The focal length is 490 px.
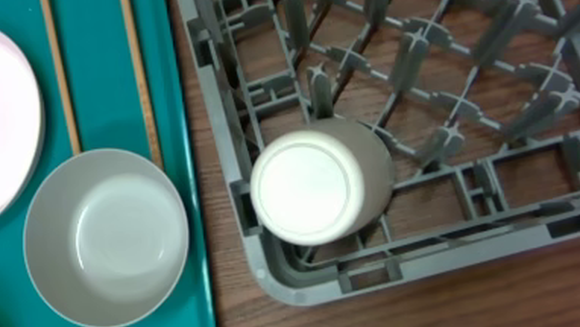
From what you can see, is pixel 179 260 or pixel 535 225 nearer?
pixel 535 225

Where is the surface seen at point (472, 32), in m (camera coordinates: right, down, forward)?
(0.119, -0.086, 0.352)

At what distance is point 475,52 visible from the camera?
1.082ft

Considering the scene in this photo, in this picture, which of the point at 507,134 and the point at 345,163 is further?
the point at 507,134

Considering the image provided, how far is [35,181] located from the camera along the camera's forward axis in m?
0.37

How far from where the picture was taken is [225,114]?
26.1 centimetres

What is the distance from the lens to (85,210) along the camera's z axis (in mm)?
357

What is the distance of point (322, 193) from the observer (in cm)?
24.1

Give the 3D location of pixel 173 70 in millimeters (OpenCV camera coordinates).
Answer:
(-87, -69, 360)

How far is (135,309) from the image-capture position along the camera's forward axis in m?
0.32

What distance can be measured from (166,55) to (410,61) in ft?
0.58

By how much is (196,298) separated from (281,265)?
0.383 ft

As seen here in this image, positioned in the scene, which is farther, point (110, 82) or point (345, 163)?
point (110, 82)

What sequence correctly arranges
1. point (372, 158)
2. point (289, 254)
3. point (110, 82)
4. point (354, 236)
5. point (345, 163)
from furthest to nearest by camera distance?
point (110, 82) > point (354, 236) > point (289, 254) > point (372, 158) > point (345, 163)

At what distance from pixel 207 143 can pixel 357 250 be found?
5.15 inches

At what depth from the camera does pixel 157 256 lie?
0.35 metres

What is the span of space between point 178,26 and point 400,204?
21.1 cm

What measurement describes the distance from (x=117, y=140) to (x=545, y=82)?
288mm

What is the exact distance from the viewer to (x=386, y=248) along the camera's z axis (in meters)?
0.32

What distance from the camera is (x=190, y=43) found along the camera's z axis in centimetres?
27.0

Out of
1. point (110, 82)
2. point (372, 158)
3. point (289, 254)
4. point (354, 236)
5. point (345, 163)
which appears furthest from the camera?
point (110, 82)

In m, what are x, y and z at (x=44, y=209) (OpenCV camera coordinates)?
(-0.175, 0.033, 0.330)

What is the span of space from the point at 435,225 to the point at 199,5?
0.668 ft
